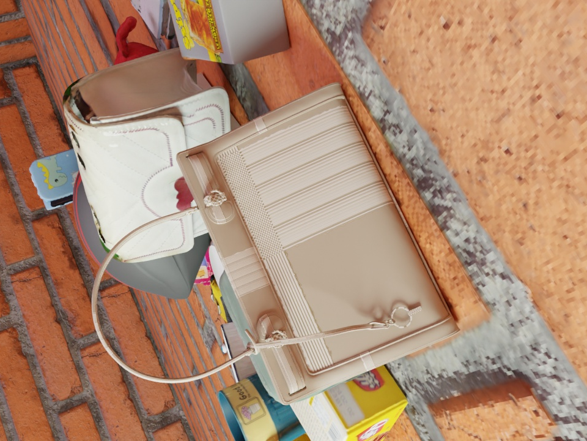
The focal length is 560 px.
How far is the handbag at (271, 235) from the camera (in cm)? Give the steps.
Edges: (97, 337), (397, 199)
True size: about 20.4 cm
Apparent size = sqrt((397 - 97)^2 + (337 - 199)^2) = 330 px
Depth = focal length * true size / apparent size = 560 * 20.4 / 330 = 34.6 cm
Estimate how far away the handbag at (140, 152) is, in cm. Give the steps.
Edges: (147, 55), (147, 261)
True size: about 20.4 cm
Apparent size = 261 - 55 = 206 px
Depth = focal length * true size / apparent size = 560 * 20.4 / 206 = 55.5 cm
